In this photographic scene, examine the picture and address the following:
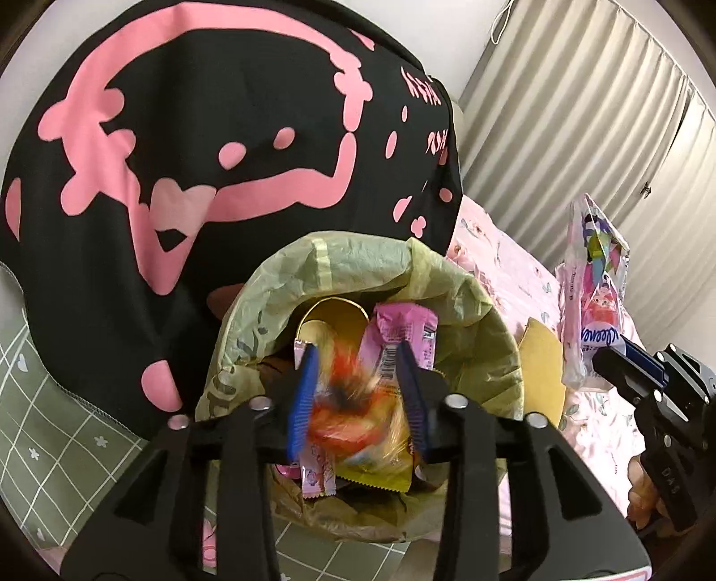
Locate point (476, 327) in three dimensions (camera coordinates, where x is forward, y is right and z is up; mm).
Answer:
(216, 104, -35)

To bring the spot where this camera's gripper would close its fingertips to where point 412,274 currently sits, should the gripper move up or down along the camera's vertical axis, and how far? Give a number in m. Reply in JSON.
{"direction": "up", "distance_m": 0.044}

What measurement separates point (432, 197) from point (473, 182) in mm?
1063

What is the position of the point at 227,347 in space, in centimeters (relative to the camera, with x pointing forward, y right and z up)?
(13.3, -6.8, -3.3)

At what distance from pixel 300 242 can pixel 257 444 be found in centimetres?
13.6

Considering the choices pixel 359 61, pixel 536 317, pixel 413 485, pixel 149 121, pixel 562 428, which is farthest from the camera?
pixel 536 317

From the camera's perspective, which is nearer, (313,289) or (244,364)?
(244,364)

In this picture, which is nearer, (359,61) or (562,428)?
(359,61)

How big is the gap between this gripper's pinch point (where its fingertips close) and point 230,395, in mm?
66

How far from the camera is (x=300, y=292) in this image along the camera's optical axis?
0.18m

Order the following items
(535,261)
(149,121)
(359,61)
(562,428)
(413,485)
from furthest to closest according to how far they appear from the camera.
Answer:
(535,261), (562,428), (359,61), (413,485), (149,121)

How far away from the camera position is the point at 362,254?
194mm

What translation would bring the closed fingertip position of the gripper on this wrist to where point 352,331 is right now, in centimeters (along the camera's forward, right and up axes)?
(9.0, -0.1, -0.1)

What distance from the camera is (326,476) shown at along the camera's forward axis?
0.496 feet

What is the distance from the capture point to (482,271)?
87.9 centimetres

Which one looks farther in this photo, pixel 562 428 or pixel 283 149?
pixel 562 428

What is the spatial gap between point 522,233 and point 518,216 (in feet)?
0.44

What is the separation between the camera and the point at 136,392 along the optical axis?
0.447 ft

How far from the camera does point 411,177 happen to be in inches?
20.65

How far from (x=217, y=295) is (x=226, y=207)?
3.85 inches

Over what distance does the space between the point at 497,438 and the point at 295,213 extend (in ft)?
0.73

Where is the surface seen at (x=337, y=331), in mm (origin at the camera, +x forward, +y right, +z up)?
(219, -13, -36)

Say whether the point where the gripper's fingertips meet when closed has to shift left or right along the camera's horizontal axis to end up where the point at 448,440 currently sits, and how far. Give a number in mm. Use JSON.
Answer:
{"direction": "right", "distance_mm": 26}

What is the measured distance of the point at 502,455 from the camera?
0.06 meters

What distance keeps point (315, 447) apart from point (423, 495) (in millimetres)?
92

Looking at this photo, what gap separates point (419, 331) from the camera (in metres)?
0.20

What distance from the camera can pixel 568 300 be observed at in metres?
0.11
